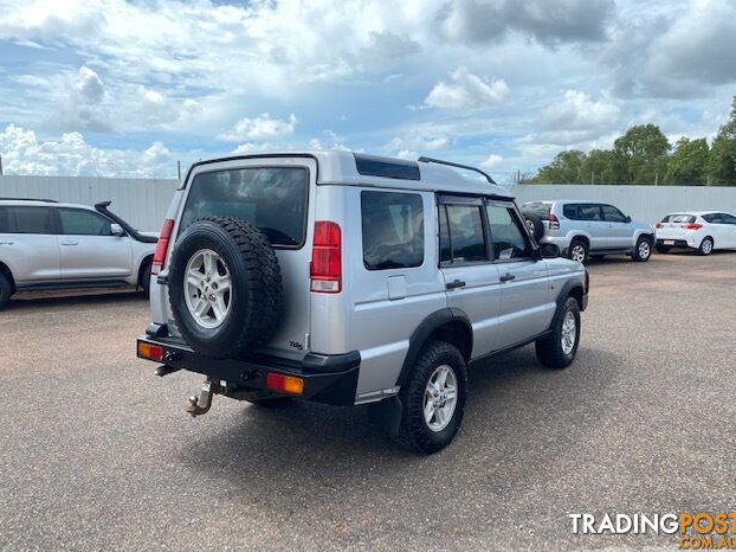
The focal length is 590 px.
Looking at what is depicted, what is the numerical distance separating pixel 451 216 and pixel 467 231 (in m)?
0.25

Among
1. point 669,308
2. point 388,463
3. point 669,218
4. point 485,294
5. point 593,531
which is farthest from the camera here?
point 669,218

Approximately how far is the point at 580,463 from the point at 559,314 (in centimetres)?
217

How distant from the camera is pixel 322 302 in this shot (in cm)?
327

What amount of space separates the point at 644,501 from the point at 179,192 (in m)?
3.60

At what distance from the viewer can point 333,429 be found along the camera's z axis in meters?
4.39

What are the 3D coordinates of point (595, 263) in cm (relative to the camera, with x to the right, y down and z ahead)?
(674, -37, 1732)

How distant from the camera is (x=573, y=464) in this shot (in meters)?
3.78

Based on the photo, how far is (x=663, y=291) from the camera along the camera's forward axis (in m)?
11.5

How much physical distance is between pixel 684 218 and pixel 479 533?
772 inches

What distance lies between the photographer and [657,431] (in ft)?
14.2

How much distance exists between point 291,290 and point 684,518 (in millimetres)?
2500

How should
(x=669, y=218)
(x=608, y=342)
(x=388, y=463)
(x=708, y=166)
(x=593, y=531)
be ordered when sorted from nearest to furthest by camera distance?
(x=593, y=531)
(x=388, y=463)
(x=608, y=342)
(x=669, y=218)
(x=708, y=166)

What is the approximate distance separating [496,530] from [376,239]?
174 centimetres

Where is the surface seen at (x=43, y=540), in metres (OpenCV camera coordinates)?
(-1.62, 1.32, 2.94)

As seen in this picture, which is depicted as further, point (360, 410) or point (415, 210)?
point (360, 410)

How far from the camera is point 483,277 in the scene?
4.50 metres

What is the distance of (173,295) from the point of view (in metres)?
3.56

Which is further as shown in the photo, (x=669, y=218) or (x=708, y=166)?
(x=708, y=166)

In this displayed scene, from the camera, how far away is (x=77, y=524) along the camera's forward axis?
10.1 feet

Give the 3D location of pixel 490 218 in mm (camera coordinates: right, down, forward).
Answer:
(1001, -469, 4789)

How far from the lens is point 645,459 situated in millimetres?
3865

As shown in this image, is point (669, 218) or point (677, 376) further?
point (669, 218)
